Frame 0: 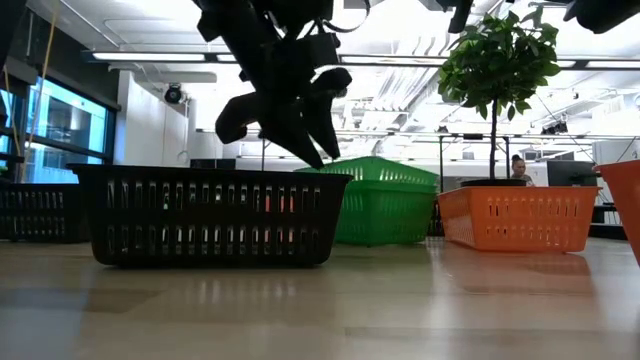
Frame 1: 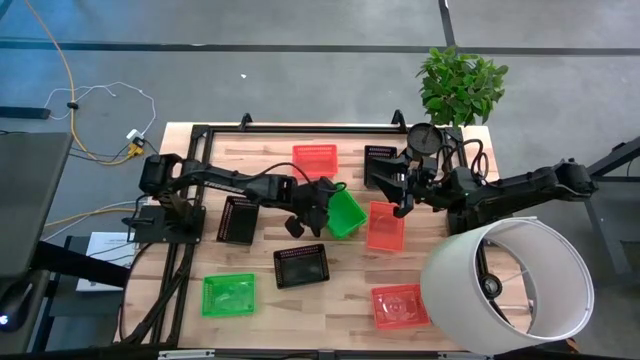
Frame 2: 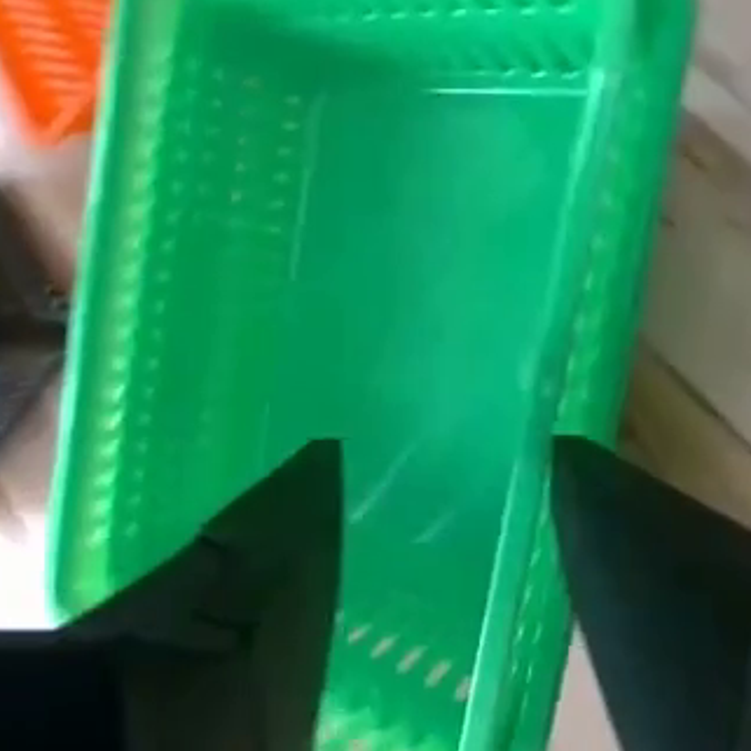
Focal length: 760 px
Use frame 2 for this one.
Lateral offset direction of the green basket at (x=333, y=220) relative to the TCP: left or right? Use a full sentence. Aligning the TCP with the green basket at (x=333, y=220) requires a shift to the left.
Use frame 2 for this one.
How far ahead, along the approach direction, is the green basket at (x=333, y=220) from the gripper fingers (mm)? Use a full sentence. Along the tool axis, the green basket at (x=333, y=220) sits beyond the tool tip by 102 mm.
